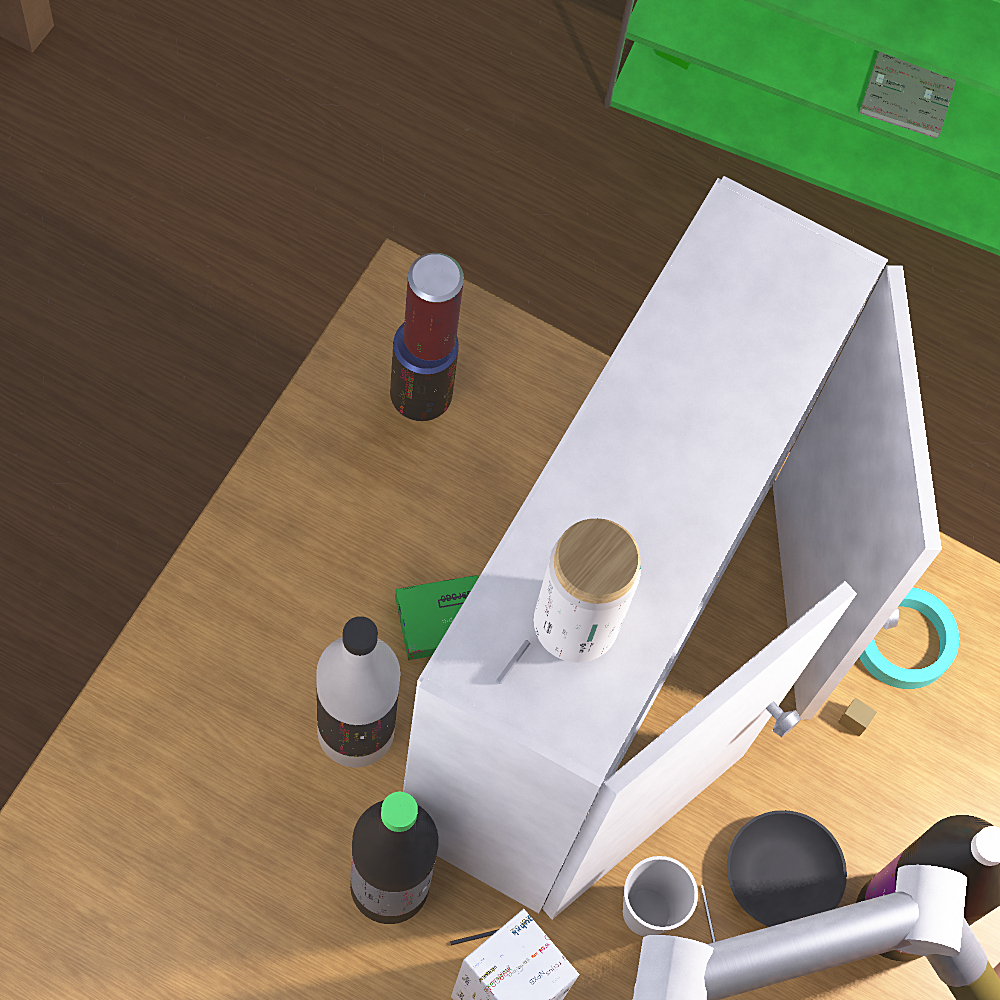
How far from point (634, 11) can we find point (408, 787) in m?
1.560

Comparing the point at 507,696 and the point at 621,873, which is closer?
the point at 507,696

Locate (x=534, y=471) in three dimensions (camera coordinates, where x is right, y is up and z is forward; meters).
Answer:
(0.036, 0.030, 2.167)

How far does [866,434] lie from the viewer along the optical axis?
5.924 feet

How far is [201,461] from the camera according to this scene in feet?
9.567

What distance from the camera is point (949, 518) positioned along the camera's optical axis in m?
2.971

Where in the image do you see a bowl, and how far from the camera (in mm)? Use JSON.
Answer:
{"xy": [785, 867], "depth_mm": 2023}

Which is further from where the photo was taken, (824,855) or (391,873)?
(824,855)

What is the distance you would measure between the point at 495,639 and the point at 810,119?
1818mm

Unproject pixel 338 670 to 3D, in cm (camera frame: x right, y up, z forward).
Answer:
(-14.3, -15.1, 183.3)

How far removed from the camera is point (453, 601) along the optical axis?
2078 mm

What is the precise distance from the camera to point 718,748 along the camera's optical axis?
71.54 inches

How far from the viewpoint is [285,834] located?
2002 millimetres

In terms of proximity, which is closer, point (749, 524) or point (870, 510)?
point (870, 510)

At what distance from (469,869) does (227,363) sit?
1192 mm

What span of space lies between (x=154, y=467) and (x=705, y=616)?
3.489 ft

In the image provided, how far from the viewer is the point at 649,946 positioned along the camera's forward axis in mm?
1609

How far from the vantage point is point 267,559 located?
210.7 centimetres
